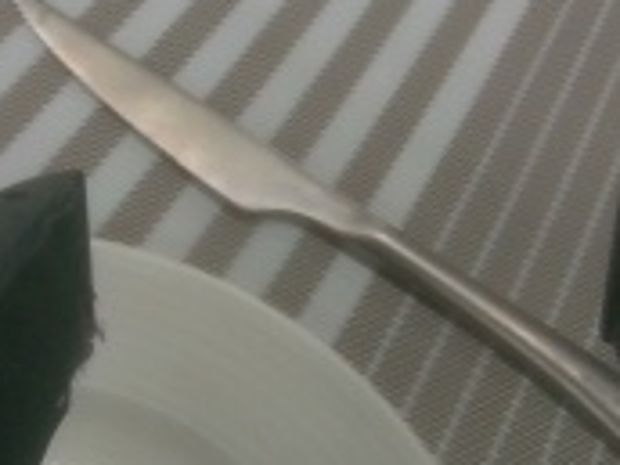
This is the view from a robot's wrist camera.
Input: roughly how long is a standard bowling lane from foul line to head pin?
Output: It's 60 feet, or about 18.3 metres.
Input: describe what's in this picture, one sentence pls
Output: A metal knife lies diagonally on a striped grey-brown and white mat beside a pale round plate, with dark gripper fingers showing at the left and right edges.
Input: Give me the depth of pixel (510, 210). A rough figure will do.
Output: Roughly 0.24 m.
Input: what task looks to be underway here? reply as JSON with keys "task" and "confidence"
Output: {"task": "setting or clearing tableware", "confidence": "low"}
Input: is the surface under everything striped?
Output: Yes, it's striped.
